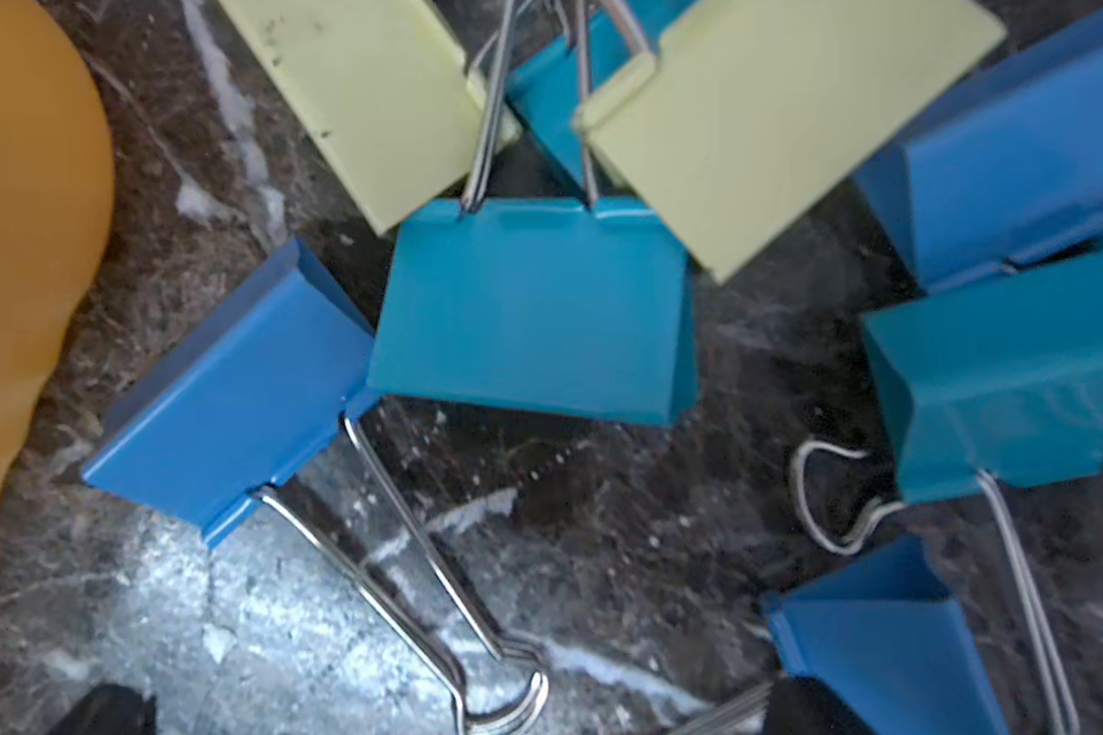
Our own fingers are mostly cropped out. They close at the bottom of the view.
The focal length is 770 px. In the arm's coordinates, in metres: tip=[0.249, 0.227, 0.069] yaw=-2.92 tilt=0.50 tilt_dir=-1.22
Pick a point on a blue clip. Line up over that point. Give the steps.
Blue clip: at (1068, 132)
Spot straight below the gripper: (470, 573)
Error right in the picture ≈ 0.097 m
Error up in the picture ≈ 0.076 m
Picture right, in the arm's axes = (cos(yaw), sin(yaw)) = (cos(-2.92), sin(-2.92)) = (-0.976, -0.220)
Picture up, in the arm's axes = (-sin(yaw), cos(yaw)) = (0.220, -0.976)
Move = error right × picture right + error up × picture up = 0.097 × (-0.976, -0.220) + 0.076 × (0.220, -0.976) = (-0.078, -0.096) m
Target = tip + move = (0.249, 0.227) + (-0.078, -0.096) = (0.171, 0.131) m
Length of the move = √((-0.078)² + (-0.096)²) = 0.124 m
Lined up before moving (within 0.02 m)? 0.124 ≥ 0.02, so no
